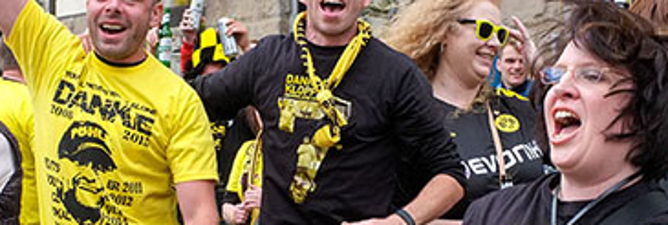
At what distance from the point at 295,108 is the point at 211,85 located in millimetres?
389

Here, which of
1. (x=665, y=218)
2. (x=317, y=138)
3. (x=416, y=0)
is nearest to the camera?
(x=665, y=218)

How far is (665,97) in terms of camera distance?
2063 mm

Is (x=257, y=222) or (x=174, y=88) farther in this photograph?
(x=257, y=222)

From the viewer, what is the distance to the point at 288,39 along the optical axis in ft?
12.4

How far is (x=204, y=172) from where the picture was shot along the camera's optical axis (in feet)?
9.75

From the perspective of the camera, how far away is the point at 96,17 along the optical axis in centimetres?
299

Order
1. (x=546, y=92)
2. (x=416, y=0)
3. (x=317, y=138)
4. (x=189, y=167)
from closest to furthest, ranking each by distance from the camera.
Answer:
(x=546, y=92)
(x=189, y=167)
(x=317, y=138)
(x=416, y=0)

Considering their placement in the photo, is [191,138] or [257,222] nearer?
[191,138]

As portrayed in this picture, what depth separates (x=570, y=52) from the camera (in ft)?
6.99

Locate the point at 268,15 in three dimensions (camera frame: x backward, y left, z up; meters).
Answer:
(-10.21, 0.68, 1.00)

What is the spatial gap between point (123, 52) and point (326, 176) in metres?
0.91

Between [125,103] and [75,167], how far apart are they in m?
0.24

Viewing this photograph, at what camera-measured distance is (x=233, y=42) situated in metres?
5.08

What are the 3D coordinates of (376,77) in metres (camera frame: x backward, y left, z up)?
(-3.59, -0.15, 0.13)

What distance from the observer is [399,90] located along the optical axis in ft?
11.7

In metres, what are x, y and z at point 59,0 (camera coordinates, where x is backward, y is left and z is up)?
(-14.13, 3.93, 1.60)

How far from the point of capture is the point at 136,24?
118 inches

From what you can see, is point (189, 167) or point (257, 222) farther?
point (257, 222)

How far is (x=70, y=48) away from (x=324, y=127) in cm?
92

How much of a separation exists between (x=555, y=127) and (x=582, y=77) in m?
0.12

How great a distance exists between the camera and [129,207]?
9.75ft

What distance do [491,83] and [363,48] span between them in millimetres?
970
